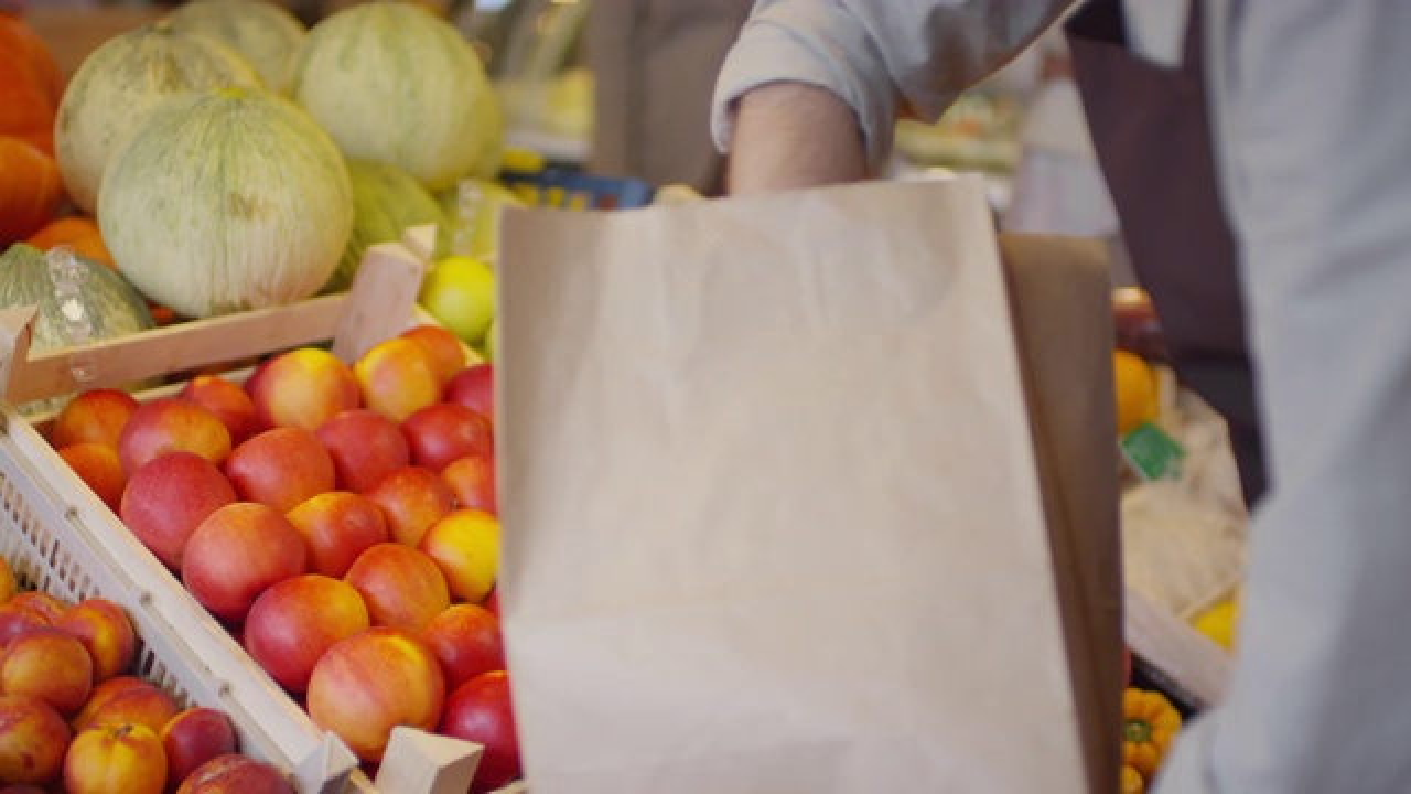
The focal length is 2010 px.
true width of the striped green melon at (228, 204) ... 0.18 m
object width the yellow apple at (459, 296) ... 0.07 m
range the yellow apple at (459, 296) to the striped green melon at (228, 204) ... 0.21 m
